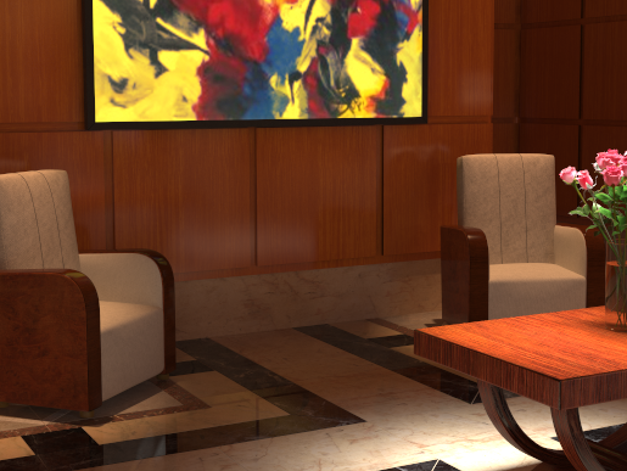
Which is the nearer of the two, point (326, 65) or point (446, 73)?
point (326, 65)

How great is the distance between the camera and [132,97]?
5.38 meters

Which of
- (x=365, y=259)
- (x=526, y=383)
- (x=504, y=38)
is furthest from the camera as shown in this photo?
(x=504, y=38)

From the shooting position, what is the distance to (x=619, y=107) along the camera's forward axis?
27.0 ft

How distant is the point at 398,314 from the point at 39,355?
2575 mm

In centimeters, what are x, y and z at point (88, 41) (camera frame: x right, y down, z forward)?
(-110, -94, 523)

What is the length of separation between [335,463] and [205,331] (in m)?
2.09

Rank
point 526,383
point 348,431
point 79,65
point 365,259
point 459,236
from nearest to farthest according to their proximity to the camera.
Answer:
point 526,383, point 348,431, point 79,65, point 459,236, point 365,259

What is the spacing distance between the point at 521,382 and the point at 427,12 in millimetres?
3489

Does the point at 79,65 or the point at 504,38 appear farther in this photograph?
the point at 504,38

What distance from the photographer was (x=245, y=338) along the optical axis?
5.79 m

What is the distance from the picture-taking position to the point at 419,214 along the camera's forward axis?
20.8 feet

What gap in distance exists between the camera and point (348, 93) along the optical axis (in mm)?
5945

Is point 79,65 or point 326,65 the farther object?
point 326,65

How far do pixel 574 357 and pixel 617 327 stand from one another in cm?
39

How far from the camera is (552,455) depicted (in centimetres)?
360

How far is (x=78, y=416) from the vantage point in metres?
4.41

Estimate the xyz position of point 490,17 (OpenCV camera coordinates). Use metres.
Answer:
(1.05, -1.30, 6.40)

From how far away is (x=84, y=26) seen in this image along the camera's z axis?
17.1 ft

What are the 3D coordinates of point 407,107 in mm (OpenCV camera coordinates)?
(535, -730, 6133)

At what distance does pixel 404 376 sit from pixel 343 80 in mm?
1775

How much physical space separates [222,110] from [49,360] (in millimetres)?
1799

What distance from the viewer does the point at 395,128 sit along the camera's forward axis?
6182mm
